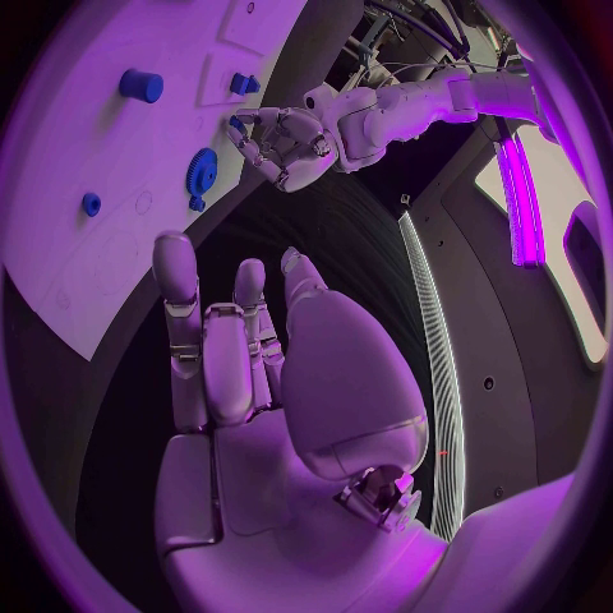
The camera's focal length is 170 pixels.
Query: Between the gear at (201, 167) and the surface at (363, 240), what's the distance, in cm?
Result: 140.0
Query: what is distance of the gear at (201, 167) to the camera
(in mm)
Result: 183
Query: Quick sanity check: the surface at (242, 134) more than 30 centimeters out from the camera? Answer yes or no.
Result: no
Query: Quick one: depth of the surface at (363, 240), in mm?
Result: 1378
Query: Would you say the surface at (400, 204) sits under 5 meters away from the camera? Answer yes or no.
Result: yes
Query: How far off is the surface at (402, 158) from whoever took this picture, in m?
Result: 1.871
